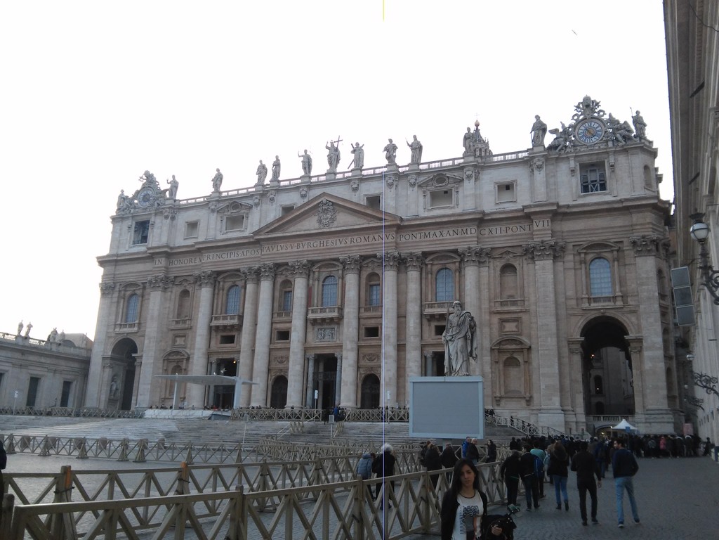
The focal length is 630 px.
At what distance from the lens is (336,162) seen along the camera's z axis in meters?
52.6

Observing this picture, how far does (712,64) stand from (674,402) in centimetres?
3186

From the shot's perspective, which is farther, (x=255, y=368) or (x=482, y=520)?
(x=255, y=368)

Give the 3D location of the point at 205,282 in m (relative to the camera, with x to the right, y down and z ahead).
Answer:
(-12.97, 1.03, 52.75)

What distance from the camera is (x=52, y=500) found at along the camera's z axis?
11977mm

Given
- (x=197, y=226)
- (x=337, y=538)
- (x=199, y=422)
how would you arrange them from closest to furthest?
1. (x=337, y=538)
2. (x=199, y=422)
3. (x=197, y=226)

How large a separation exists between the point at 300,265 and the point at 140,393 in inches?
684

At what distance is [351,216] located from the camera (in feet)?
160

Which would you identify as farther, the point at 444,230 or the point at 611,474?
the point at 444,230

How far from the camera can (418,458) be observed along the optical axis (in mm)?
22344

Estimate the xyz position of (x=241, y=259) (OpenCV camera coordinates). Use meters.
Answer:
(-9.77, -0.85, 52.09)

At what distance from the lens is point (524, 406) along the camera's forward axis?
137ft

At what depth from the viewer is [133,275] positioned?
57031 mm

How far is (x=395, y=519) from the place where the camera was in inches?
447

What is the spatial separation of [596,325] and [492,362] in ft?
29.1

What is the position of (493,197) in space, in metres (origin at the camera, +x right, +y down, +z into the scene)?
(9.90, -5.30, 46.16)

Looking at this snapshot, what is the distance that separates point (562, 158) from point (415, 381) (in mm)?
29947

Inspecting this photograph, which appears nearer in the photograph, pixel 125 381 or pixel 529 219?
pixel 529 219

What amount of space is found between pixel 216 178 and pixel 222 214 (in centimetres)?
377

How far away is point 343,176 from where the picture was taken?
169 feet

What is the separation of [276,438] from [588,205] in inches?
1034

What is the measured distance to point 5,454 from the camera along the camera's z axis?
1065 centimetres

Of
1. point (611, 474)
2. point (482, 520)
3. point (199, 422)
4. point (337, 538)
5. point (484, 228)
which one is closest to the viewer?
point (482, 520)
